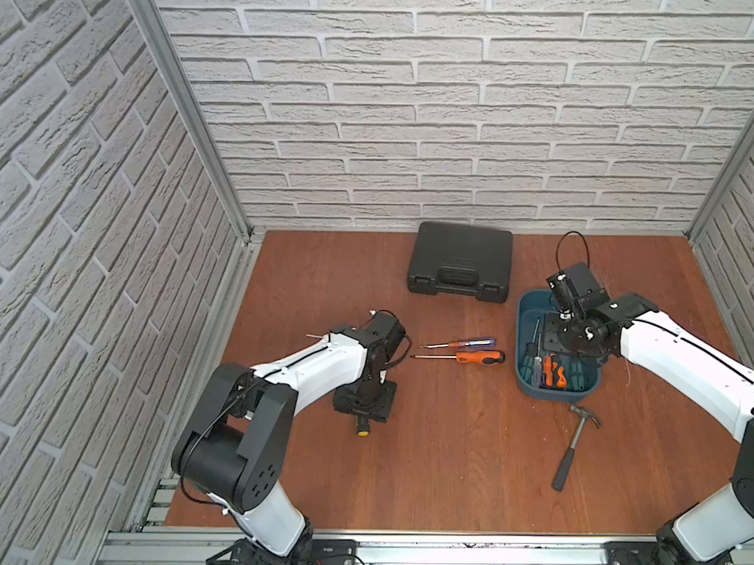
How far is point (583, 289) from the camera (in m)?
0.689
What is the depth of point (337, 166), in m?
1.121
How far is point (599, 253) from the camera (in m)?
1.203
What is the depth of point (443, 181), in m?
1.148
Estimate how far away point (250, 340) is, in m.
1.027
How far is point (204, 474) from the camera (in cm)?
46.7
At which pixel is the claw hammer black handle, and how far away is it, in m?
(560, 478), 0.844 m
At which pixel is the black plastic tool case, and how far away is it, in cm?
(436, 246), 116.4 cm
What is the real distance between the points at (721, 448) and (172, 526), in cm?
98.7
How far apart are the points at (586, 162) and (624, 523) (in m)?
0.755
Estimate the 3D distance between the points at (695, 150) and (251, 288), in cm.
108.1
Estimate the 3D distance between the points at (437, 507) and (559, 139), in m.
0.796
